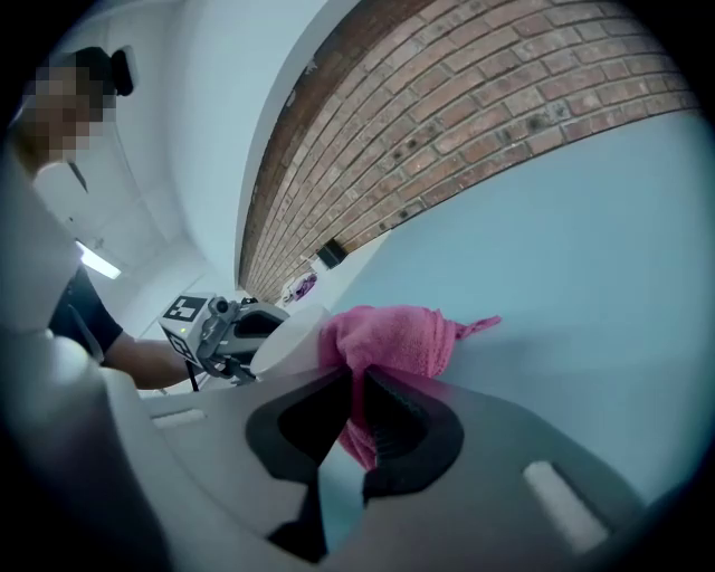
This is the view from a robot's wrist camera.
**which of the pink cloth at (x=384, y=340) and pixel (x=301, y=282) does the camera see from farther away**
It would be pixel (x=301, y=282).

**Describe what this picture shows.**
A fisheye view from a gripper shows its black fingers holding a pink cloth by a white object over a pale blue surface, with a person holding another gripper device on the left and a brick wall behind.

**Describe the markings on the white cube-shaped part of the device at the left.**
Black-and-white square fiducial markers

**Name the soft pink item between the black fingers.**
A cloth

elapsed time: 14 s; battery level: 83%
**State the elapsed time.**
The elapsed time is 14 s.

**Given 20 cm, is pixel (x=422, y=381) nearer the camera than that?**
Yes.

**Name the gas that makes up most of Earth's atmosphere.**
Nitrogen makes up most of Earth's atmosphere.

